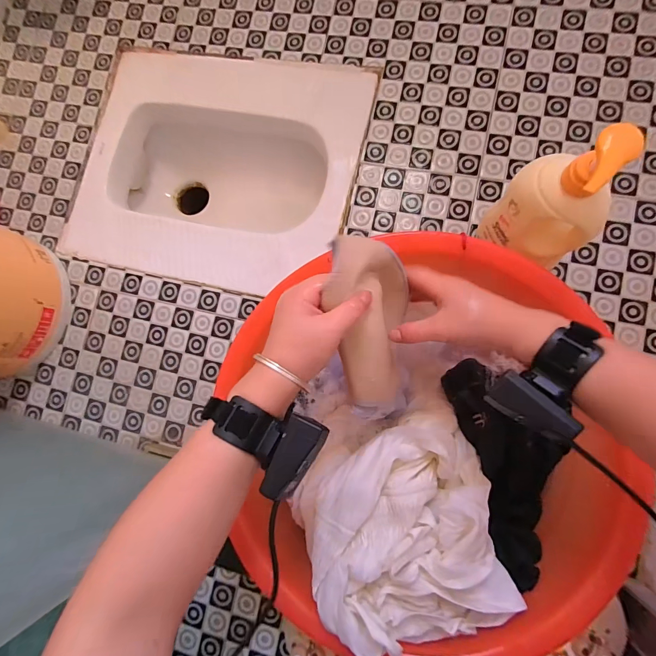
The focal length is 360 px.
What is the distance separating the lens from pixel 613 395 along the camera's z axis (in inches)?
10.27

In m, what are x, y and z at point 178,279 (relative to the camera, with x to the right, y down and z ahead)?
(-0.259, -0.084, 0.623)

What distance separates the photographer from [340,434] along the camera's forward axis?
19.49 inches

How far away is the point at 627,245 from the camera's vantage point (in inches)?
20.53

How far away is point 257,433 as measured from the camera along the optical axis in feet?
0.992

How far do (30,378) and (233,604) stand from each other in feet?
1.652

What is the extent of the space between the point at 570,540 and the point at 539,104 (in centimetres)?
60.3

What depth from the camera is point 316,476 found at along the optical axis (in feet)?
1.488

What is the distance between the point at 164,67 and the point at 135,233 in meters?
0.303

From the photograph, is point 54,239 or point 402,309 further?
point 54,239

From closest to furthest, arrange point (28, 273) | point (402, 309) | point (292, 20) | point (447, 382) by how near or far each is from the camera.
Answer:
point (402, 309), point (447, 382), point (28, 273), point (292, 20)

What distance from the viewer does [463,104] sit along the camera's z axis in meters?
0.575

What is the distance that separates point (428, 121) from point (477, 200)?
0.509 ft

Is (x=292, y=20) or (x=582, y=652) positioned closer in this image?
(x=582, y=652)

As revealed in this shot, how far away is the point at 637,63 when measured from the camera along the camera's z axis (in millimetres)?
540

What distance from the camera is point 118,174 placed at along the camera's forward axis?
662mm

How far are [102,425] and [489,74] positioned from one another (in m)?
0.851

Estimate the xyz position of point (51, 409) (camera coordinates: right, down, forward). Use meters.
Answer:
(-0.478, 0.142, 0.622)

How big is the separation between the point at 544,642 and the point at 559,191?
17.36 inches

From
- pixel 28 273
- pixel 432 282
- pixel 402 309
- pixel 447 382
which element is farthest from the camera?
pixel 28 273

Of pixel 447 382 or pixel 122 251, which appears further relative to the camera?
pixel 122 251

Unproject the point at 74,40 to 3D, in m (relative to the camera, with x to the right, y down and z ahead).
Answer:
(-0.477, -0.541, 0.676)

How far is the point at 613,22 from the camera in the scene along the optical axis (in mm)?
550
